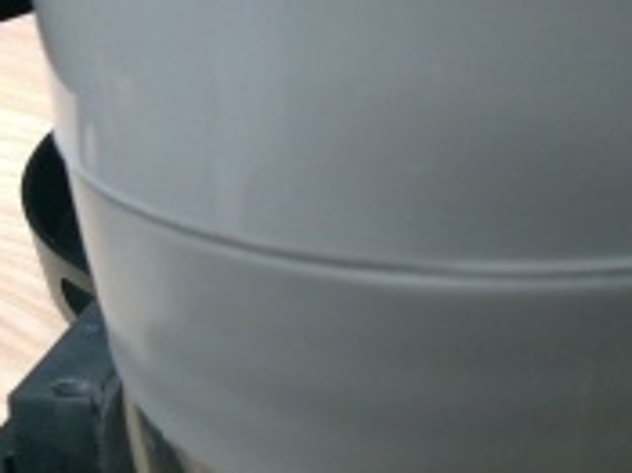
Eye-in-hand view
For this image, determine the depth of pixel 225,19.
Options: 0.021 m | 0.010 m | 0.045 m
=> 0.045 m
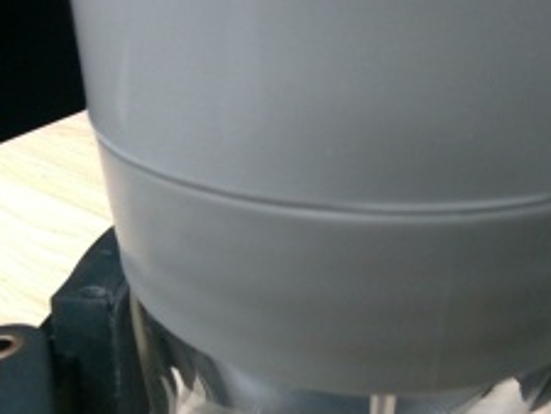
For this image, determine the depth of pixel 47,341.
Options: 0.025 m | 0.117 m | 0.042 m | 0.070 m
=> 0.070 m
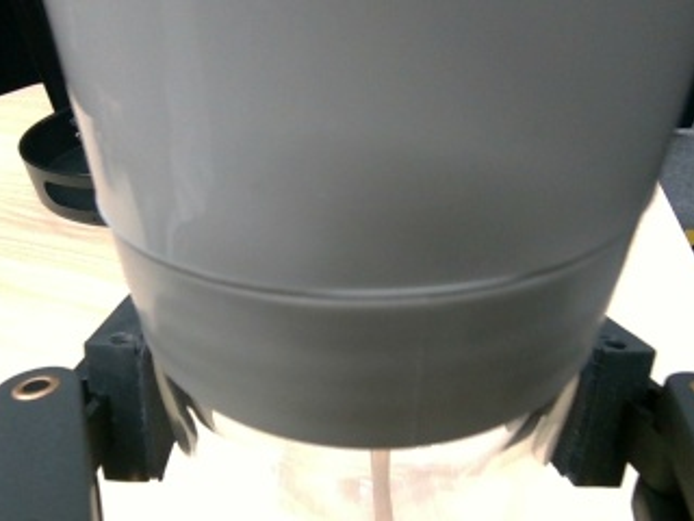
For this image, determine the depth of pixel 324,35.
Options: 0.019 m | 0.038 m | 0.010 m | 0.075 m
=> 0.038 m
